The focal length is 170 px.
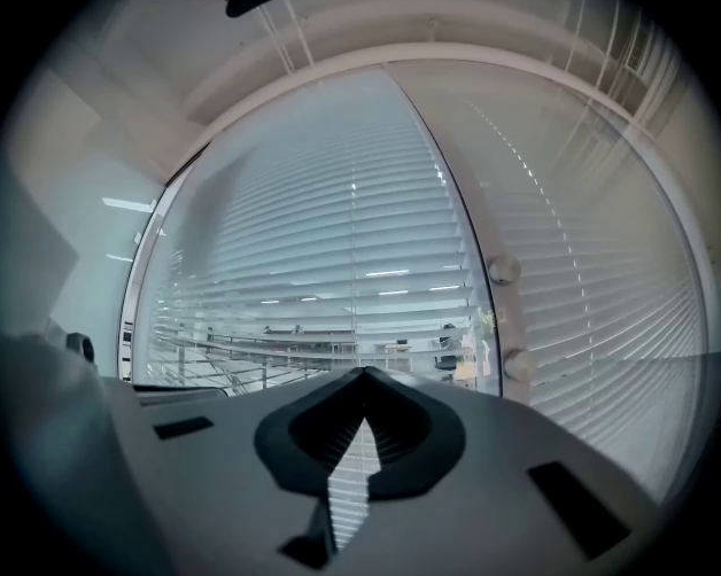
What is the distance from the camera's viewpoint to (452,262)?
0.21m

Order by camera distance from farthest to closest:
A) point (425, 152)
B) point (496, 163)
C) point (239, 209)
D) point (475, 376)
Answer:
point (239, 209) → point (425, 152) → point (496, 163) → point (475, 376)

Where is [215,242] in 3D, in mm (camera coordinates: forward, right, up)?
(349, -359, 111)

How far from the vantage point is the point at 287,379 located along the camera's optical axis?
22.4cm

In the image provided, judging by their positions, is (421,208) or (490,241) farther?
(421,208)

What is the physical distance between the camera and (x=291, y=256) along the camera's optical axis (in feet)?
0.90

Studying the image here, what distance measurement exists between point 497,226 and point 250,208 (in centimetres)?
47.6

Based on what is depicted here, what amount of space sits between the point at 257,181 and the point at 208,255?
225 millimetres

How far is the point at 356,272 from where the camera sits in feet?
0.77

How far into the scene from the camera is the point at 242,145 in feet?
1.68

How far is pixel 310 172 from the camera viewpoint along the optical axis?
32.4cm

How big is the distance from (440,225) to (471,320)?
0.439 feet

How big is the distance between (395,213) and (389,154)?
155 mm

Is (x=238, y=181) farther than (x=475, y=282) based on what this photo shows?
Yes

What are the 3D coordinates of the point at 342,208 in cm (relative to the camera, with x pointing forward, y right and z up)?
(27.4, -3.0, 13.4)

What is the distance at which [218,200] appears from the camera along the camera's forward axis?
0.41m

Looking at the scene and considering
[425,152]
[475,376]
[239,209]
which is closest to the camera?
[475,376]

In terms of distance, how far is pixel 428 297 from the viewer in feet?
0.67

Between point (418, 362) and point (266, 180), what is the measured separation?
494 mm

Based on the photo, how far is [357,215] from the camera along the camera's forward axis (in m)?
0.26

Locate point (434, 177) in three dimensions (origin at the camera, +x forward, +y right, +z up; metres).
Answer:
(0.247, 0.123, 0.185)

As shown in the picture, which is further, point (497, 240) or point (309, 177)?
point (309, 177)

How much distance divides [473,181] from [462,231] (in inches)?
3.59
